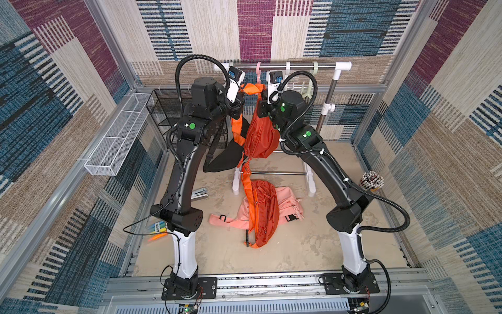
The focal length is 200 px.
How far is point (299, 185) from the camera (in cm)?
103.6
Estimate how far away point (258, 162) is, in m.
1.146
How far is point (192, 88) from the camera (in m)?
0.475
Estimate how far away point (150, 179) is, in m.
1.094
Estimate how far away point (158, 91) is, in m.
0.940
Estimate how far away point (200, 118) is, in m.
0.512
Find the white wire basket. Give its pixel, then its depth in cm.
(137, 109), 90.7 cm
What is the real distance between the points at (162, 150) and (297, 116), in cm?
100.7
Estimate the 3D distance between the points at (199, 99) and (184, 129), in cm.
8.2
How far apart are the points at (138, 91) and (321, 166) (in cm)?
90.6
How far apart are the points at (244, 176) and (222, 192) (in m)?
0.138
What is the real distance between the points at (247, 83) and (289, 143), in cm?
25.0
